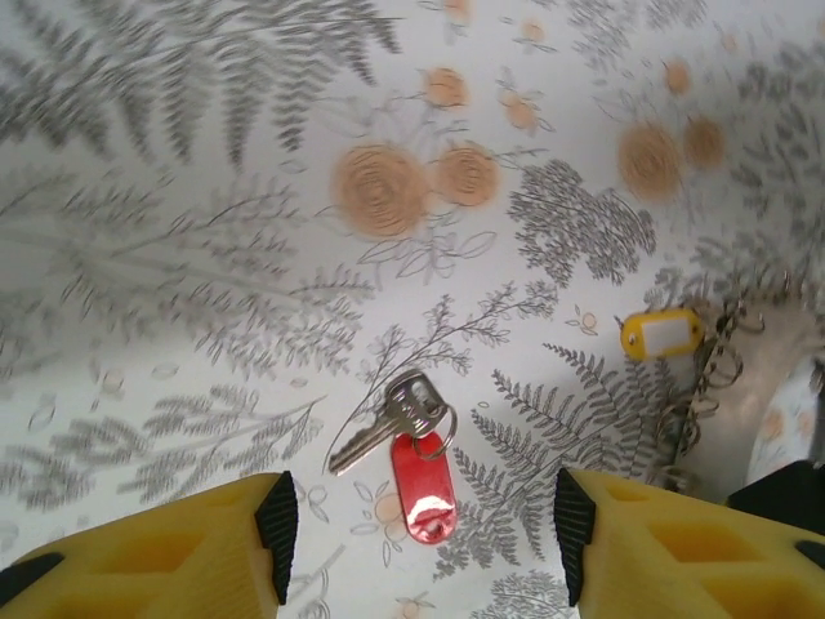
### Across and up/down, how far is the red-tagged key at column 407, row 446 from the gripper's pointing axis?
Left 1 centimetre / down 7 centimetres

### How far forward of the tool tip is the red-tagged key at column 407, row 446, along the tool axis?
Approx. 9 centimetres

